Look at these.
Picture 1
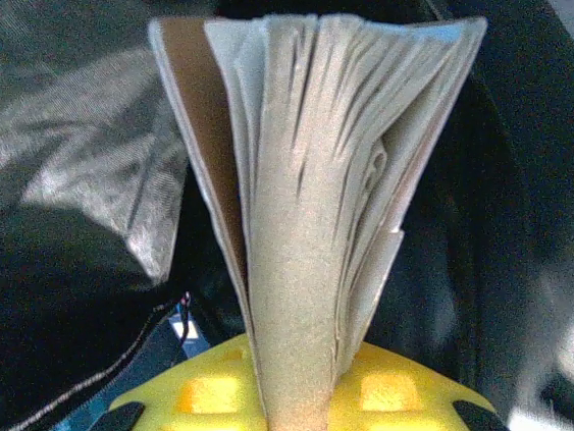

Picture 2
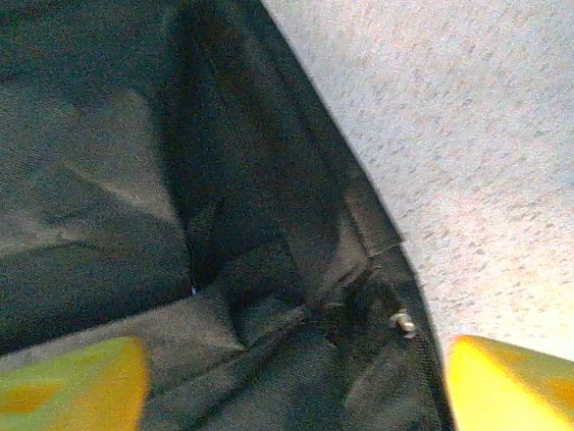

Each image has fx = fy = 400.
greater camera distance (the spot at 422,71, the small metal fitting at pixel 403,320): the spot at 422,71
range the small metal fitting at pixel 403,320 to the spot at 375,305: 0.016 meters
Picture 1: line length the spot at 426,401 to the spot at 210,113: 0.056 meters
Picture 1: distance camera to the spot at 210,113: 0.060 meters
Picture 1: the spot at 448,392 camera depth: 0.064 meters
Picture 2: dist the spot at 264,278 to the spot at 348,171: 0.073 meters
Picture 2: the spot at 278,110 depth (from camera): 0.220 meters
